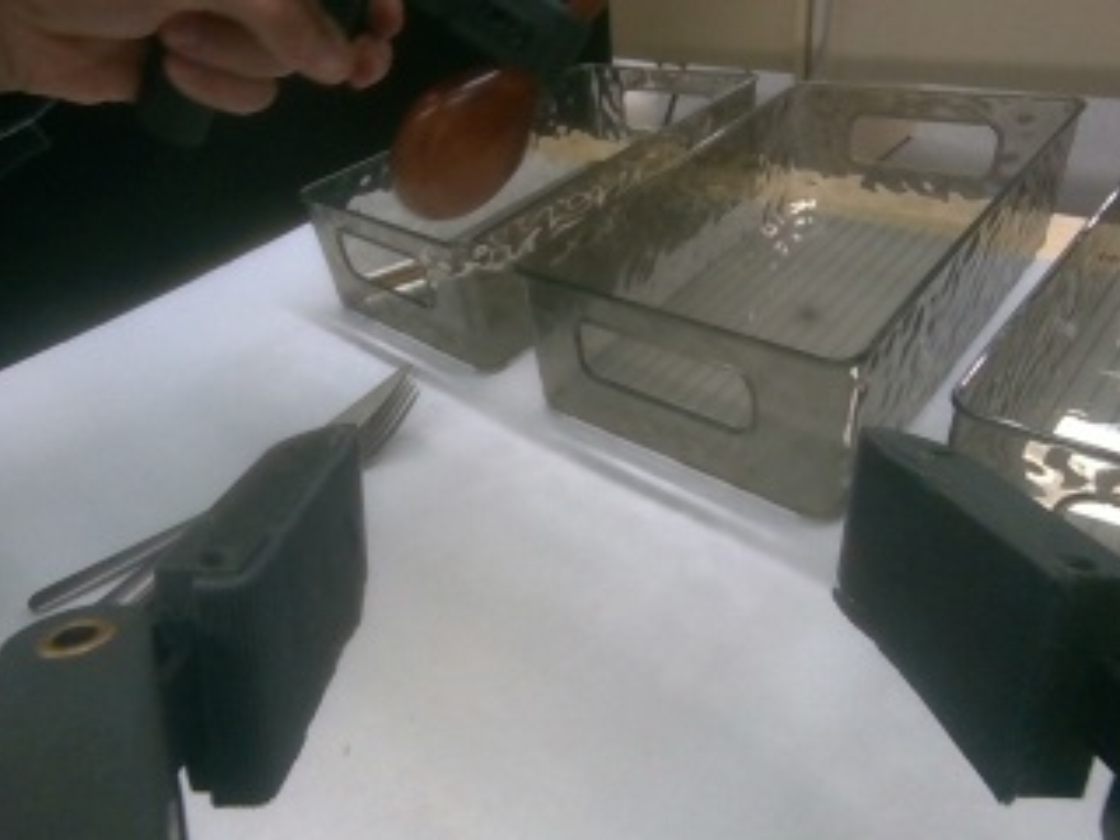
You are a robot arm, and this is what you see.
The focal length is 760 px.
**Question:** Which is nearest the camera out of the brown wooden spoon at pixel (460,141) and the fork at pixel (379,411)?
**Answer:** the brown wooden spoon

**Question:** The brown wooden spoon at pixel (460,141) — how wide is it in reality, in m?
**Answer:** 0.04 meters

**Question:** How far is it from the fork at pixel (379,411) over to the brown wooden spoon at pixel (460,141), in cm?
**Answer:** 16 centimeters

